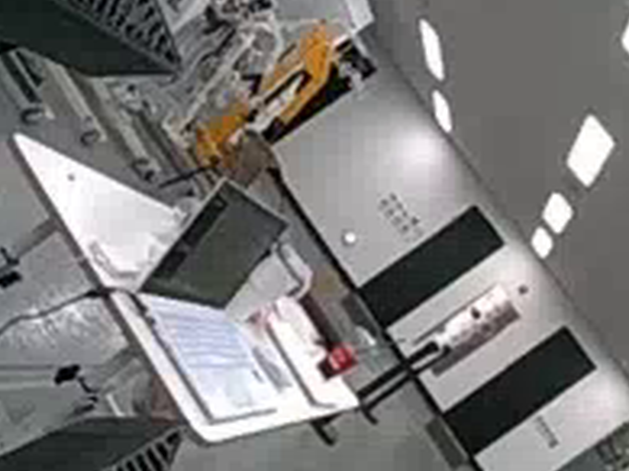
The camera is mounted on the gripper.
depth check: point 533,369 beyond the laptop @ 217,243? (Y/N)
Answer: Y
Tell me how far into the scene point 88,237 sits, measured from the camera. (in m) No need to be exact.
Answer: About 1.17 m
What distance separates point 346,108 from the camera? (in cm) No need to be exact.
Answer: About 923 cm
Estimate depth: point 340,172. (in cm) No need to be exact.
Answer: About 924 cm
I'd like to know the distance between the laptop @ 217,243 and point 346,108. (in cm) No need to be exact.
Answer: About 814 cm
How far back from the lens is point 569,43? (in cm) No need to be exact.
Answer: About 424 cm
